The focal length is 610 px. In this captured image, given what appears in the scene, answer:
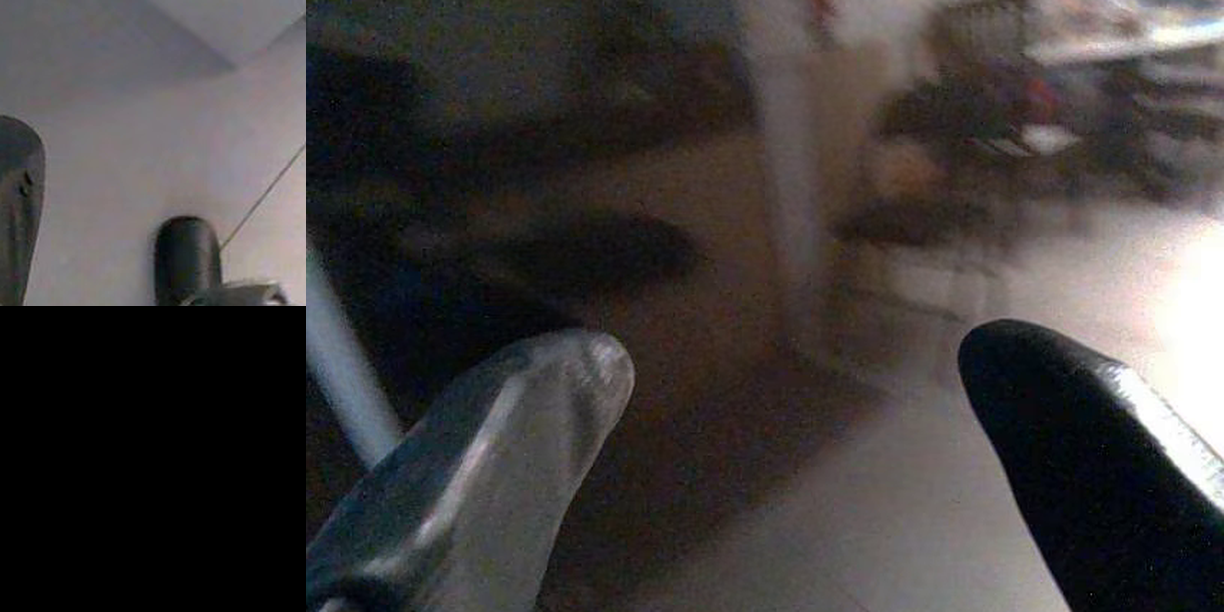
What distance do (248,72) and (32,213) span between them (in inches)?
21.83

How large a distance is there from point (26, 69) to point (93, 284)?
0.776ft

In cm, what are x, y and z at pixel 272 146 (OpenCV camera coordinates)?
(12.3, -0.8, 63.3)

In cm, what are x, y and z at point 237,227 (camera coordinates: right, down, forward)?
(8.7, 7.7, 63.7)

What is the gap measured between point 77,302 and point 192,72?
26.8cm

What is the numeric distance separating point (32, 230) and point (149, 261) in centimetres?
55.2

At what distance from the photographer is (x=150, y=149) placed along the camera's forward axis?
2.085 ft

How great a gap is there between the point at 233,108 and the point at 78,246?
0.708 feet

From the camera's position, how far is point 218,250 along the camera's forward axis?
63.3 cm

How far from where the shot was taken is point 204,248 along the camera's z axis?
622mm

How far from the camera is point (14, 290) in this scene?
0.085m

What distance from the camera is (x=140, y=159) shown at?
2.087 feet

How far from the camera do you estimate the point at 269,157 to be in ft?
2.078

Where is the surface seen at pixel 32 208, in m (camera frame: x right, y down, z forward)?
(-0.019, 0.009, 0.095)

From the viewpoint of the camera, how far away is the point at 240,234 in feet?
2.091

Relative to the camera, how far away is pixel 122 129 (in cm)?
63.6

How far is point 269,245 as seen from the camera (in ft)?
2.091
